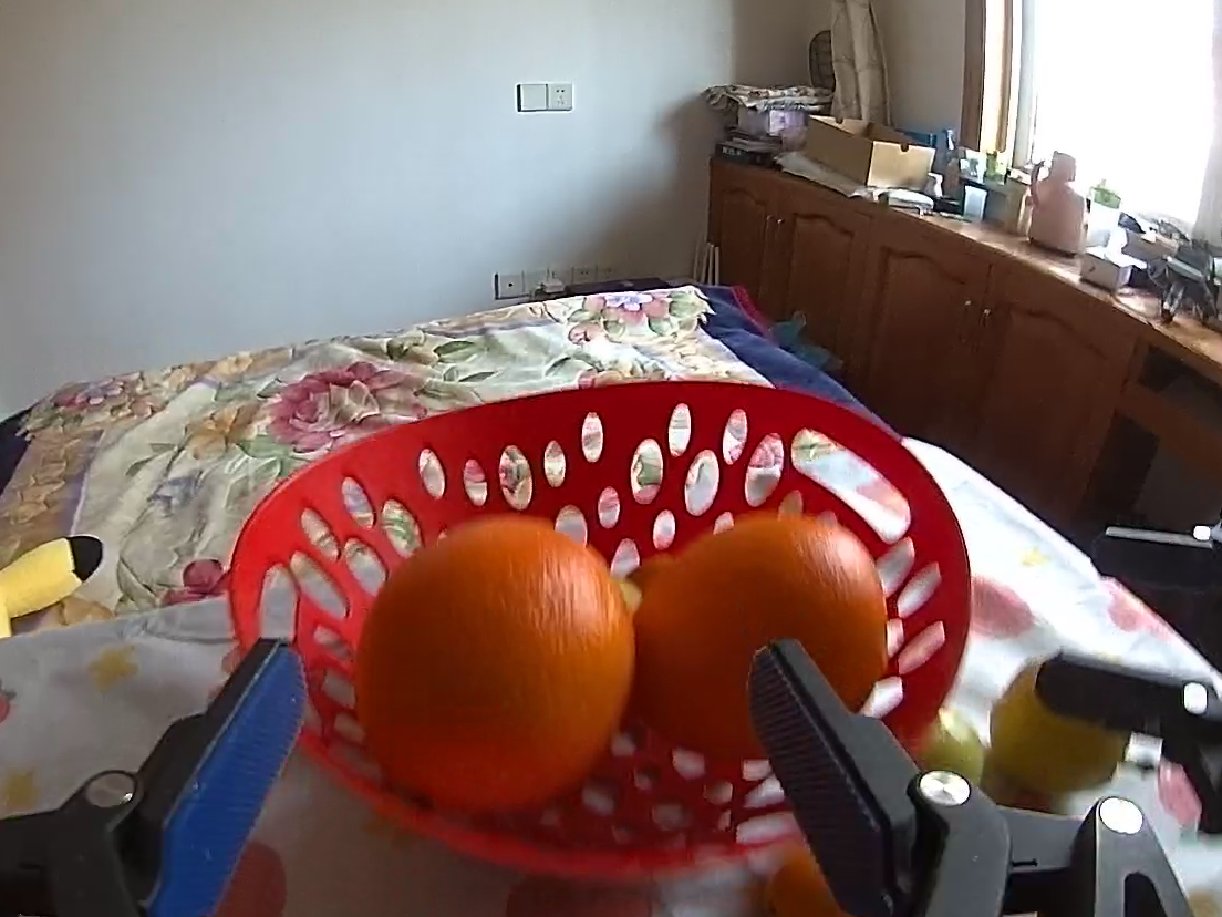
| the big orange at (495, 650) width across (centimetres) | 7.3 |
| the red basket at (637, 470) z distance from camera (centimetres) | 32.9 |
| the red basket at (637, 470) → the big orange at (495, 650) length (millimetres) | 186 |
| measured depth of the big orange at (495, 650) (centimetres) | 15.8 |
